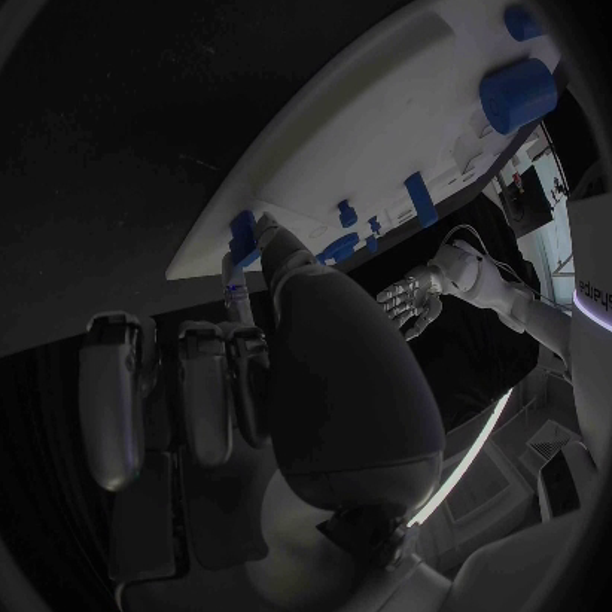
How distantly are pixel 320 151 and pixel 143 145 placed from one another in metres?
0.08

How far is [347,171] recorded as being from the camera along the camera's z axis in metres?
0.11

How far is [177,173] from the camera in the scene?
79mm

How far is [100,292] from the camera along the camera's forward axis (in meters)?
0.11

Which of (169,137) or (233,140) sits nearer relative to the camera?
(169,137)

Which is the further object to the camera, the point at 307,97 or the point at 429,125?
the point at 429,125

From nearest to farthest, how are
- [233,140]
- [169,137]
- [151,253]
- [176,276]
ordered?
[169,137]
[233,140]
[151,253]
[176,276]

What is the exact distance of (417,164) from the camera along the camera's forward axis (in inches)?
5.43

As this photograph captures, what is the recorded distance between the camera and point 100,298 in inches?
4.62

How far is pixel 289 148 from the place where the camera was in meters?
0.08

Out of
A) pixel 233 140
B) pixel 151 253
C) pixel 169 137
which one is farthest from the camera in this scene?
pixel 151 253

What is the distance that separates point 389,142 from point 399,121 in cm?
1.4

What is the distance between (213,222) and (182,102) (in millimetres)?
73

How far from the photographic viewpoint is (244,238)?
0.388 ft

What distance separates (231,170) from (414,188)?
0.479ft

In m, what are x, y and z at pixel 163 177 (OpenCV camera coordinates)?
(-0.070, -0.052, 0.076)

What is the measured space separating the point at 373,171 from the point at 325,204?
39mm

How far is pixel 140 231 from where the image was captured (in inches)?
3.74

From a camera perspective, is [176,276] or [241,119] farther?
[176,276]

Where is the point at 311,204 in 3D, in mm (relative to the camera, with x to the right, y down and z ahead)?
(5, -54, 129)

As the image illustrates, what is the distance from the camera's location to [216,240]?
0.463 feet

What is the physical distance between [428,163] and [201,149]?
6.92 inches

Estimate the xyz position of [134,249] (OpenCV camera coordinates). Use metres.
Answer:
(-0.117, -0.032, 0.104)
